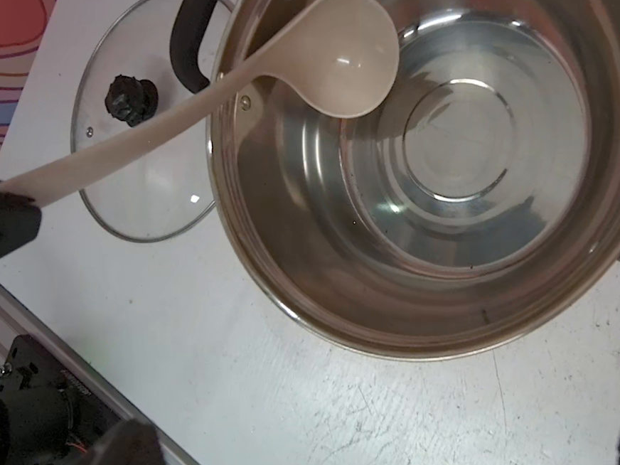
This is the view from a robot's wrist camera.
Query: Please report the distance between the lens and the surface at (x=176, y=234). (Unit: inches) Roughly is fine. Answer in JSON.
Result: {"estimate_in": 19}
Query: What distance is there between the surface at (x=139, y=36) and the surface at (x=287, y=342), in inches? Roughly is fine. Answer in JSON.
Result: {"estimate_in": 14}
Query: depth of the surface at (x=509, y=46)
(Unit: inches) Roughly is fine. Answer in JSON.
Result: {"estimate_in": 13}
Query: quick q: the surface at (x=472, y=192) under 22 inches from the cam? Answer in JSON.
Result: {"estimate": true}
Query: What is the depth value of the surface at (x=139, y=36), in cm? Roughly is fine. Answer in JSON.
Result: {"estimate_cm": 54}
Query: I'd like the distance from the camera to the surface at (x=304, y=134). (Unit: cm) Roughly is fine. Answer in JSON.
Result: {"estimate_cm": 37}
